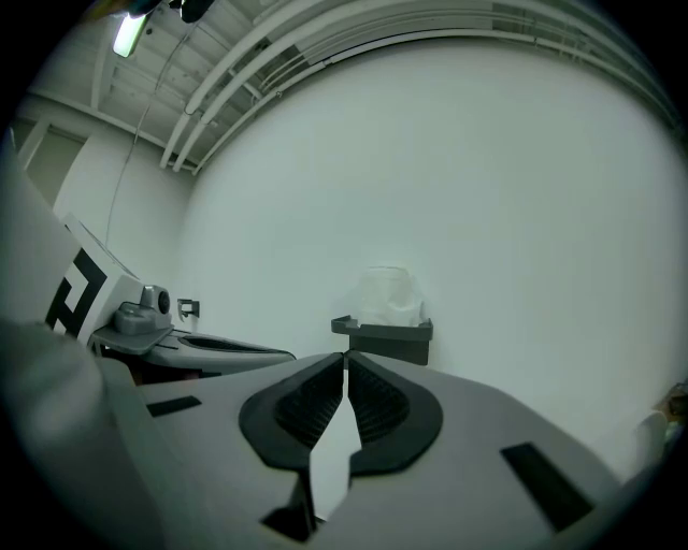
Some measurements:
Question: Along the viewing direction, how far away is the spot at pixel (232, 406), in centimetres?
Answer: 4.2 cm, roughly.

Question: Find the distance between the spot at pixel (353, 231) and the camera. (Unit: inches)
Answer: It's 15.4 in away.

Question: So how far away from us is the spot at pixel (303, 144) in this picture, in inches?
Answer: Depth: 21.3 in.

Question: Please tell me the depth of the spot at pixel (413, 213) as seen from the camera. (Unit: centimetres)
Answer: Approximately 33.4 cm.

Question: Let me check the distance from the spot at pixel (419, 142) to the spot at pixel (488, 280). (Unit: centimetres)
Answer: Somewhere around 38.6 cm.

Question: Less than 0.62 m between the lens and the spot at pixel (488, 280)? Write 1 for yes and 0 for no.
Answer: 1

